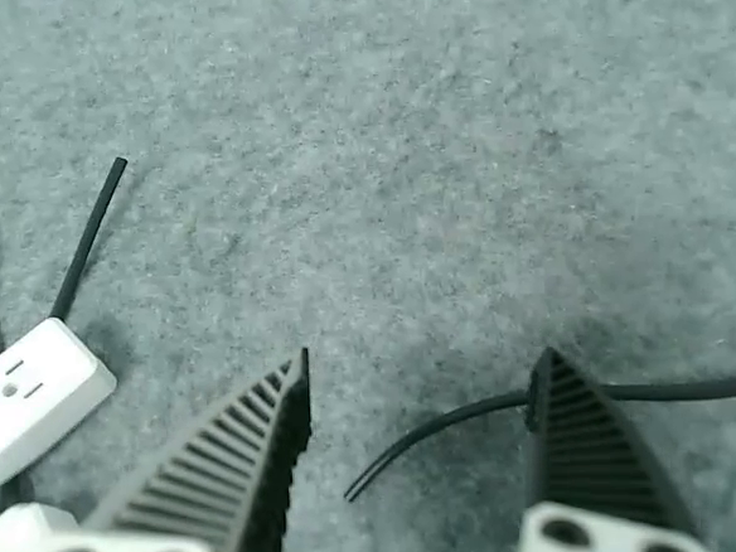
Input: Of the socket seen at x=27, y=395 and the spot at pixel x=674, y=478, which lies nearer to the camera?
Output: Weighing the socket seen at x=27, y=395 against the spot at pixel x=674, y=478 for camera distance, the nearer is the spot at pixel x=674, y=478.
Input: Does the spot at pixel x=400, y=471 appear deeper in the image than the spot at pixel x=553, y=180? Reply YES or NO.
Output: NO.
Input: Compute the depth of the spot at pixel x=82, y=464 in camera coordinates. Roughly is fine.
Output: The spot at pixel x=82, y=464 is at a depth of 8 in.
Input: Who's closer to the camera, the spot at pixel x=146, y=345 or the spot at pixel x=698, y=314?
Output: Out of the spot at pixel x=146, y=345 and the spot at pixel x=698, y=314, closest to the camera is the spot at pixel x=698, y=314.
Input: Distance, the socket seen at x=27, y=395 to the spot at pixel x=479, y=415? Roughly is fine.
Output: The straight-line distance between the socket seen at x=27, y=395 and the spot at pixel x=479, y=415 is 6 in.
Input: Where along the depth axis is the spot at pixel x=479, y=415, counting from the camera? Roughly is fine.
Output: The scene depth at the spot at pixel x=479, y=415 is 7 in.
